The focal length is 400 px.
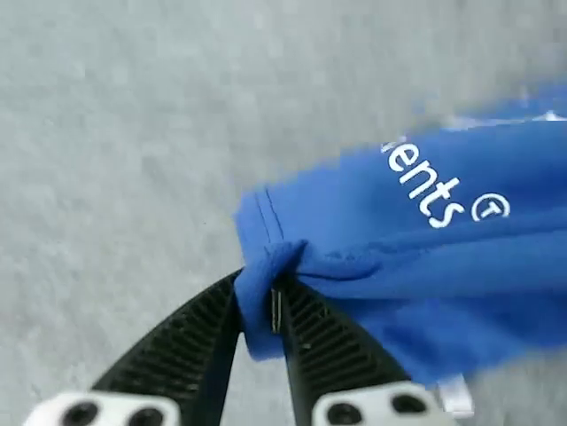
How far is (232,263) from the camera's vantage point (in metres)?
0.238

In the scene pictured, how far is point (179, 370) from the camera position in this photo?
85mm

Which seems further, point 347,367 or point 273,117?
point 273,117

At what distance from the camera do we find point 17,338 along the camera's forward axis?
264 mm

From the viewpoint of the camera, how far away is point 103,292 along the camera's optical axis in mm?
252

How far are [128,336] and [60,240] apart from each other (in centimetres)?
7.4

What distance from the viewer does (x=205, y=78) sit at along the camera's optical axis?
0.235 meters

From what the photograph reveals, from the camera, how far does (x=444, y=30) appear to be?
21.3cm

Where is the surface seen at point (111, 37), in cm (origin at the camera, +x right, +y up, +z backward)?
(-9.7, 10.2, -24.1)

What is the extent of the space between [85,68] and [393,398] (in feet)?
0.815

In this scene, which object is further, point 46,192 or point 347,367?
point 46,192

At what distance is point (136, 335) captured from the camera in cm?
25.0

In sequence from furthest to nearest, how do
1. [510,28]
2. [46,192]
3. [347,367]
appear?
1. [46,192]
2. [510,28]
3. [347,367]

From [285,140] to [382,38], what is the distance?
0.245 ft

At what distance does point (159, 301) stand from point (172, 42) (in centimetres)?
15.4

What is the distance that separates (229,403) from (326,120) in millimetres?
176

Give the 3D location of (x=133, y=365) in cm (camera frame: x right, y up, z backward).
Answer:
(-3.0, -3.3, -8.6)

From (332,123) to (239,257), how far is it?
0.093m

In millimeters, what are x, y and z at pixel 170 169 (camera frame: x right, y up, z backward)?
(-62, 24, -241)

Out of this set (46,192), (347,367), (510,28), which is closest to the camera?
(347,367)

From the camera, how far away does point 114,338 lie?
9.95 inches

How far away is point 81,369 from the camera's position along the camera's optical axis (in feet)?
0.846

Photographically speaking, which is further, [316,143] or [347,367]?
[316,143]
